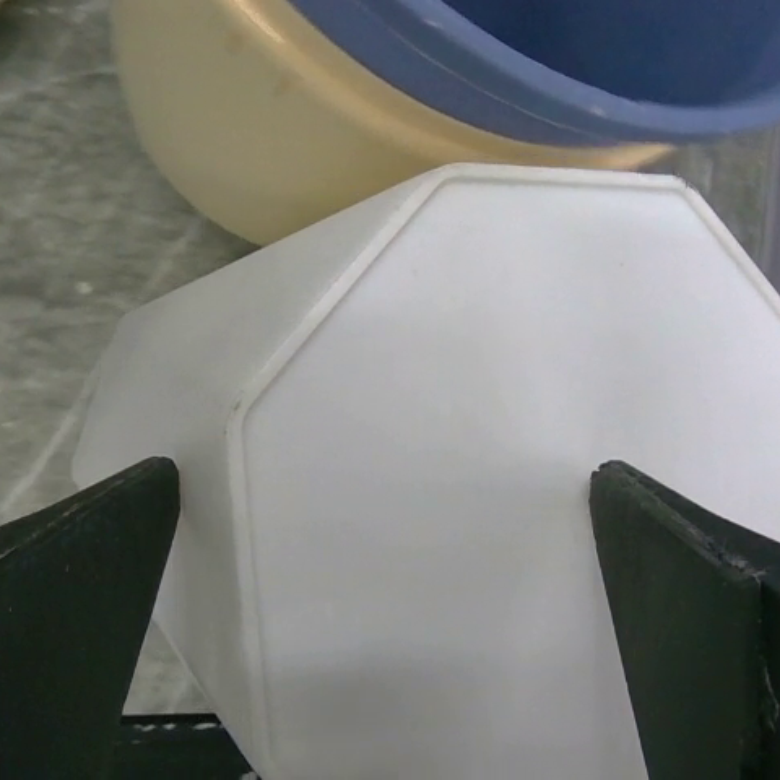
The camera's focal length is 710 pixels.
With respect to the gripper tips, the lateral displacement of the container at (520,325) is 2.9 centimeters right.
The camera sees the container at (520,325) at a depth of 15.2 centimeters.
